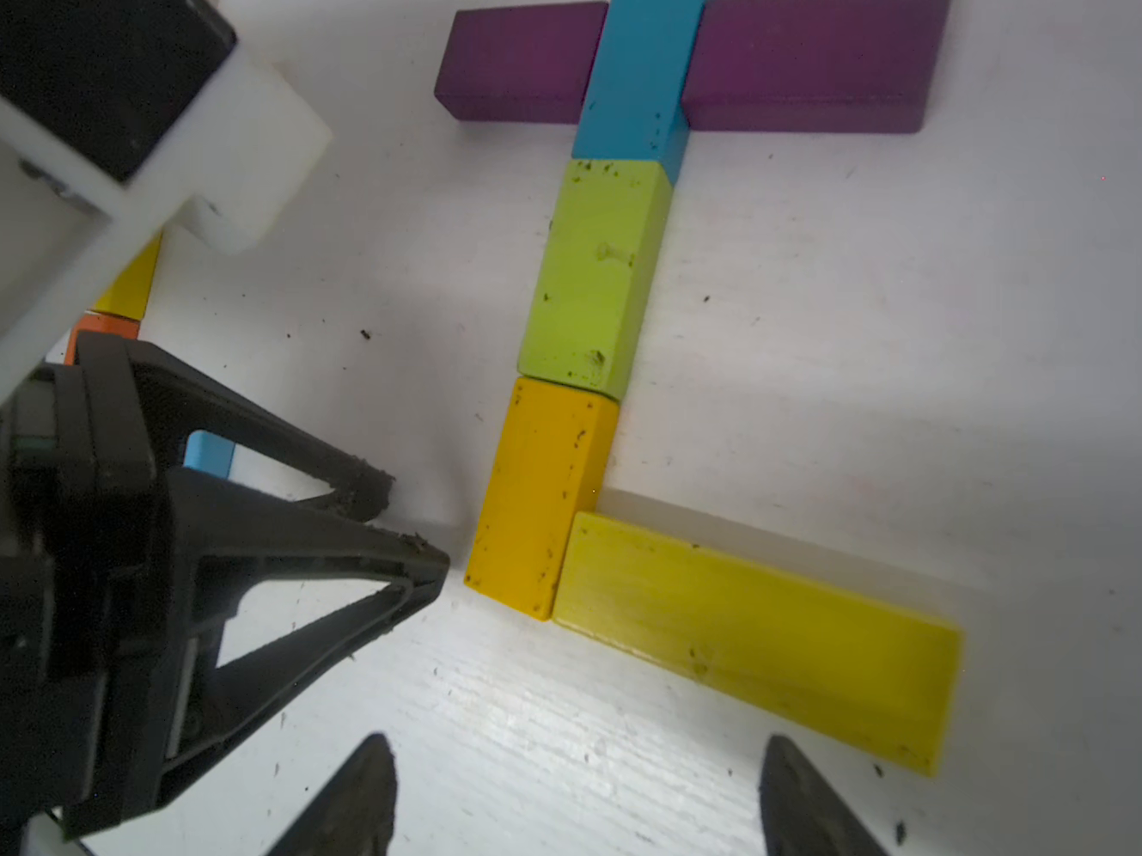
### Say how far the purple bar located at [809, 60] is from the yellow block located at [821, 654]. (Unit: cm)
roughly 13.3 centimeters

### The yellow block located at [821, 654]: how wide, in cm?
roughly 2.9 centimeters

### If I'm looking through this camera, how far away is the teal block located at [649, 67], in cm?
roughly 16.3 centimeters

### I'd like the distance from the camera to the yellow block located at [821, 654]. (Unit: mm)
roughly 127 millimeters

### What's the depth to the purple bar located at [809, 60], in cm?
roughly 14.4 centimeters

